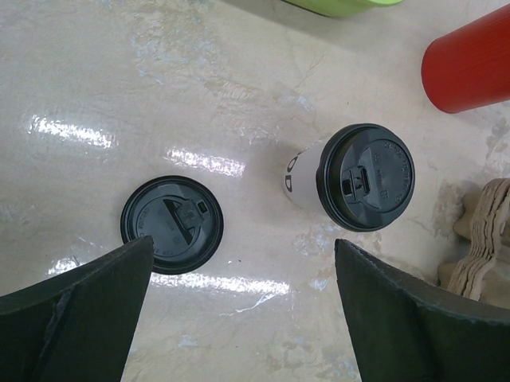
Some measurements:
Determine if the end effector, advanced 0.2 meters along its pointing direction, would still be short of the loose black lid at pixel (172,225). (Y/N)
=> N
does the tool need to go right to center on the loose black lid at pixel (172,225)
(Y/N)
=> N
